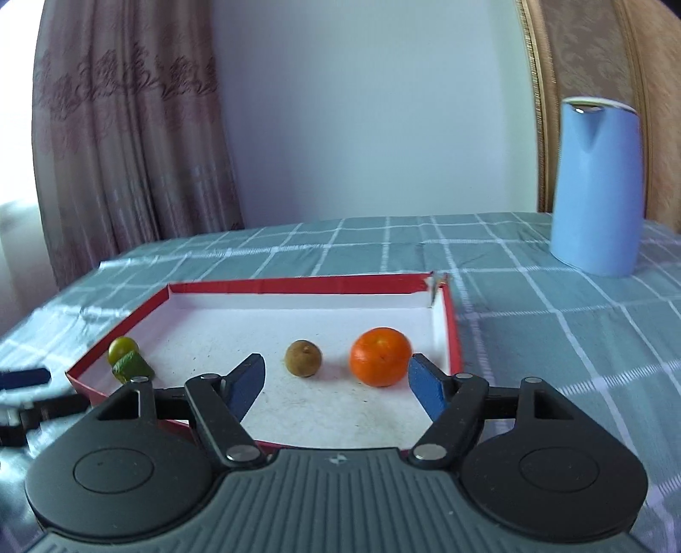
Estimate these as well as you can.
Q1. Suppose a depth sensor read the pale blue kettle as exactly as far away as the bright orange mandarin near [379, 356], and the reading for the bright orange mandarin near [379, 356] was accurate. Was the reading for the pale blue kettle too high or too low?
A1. too low

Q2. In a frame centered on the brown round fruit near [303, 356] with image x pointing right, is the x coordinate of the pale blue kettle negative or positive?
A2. positive

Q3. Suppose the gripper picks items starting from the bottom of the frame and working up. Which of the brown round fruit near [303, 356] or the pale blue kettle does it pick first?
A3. the brown round fruit

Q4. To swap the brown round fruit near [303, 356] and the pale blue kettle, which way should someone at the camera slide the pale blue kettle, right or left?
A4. left

